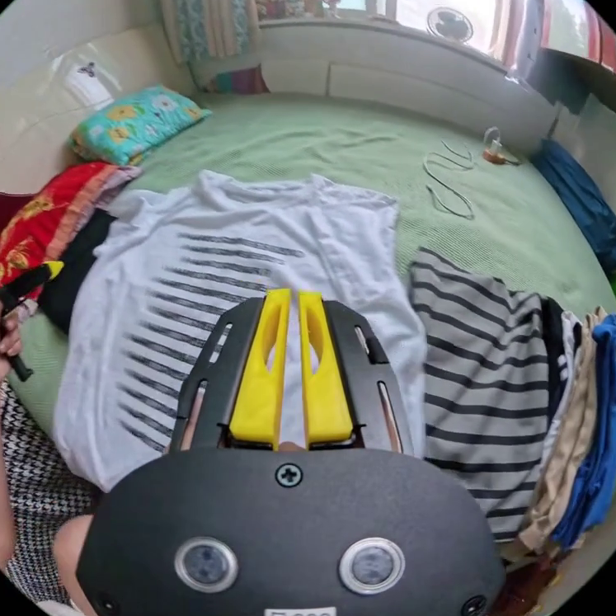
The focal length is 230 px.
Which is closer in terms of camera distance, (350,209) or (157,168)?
(350,209)

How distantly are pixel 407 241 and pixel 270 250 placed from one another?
9.15 inches

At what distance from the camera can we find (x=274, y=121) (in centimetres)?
64.9

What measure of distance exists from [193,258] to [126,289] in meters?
0.127

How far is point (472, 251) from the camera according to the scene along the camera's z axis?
361 millimetres

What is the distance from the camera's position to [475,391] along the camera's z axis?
22.1 cm

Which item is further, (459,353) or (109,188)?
(109,188)

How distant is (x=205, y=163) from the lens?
1.667 ft

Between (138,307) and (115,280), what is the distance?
84 mm

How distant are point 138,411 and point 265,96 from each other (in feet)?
4.301

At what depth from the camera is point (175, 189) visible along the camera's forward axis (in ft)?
1.458

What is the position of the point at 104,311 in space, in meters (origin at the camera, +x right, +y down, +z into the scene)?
(-0.333, 0.009, 0.287)

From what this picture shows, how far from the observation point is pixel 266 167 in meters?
0.475

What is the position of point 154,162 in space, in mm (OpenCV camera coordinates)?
(-486, -462, 542)

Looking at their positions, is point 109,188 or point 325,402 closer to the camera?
point 325,402

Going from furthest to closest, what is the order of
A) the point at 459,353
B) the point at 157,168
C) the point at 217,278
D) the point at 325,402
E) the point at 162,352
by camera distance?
the point at 157,168 → the point at 217,278 → the point at 162,352 → the point at 459,353 → the point at 325,402

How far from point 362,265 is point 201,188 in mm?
355

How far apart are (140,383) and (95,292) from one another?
0.192m

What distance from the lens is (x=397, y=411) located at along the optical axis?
6.6 cm

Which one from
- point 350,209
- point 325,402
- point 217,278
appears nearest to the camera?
point 325,402

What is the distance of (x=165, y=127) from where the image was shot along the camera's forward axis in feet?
1.904

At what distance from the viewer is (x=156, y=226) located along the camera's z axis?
376 millimetres

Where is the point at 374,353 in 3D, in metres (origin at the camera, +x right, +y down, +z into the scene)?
(0.025, 0.017, 0.082)
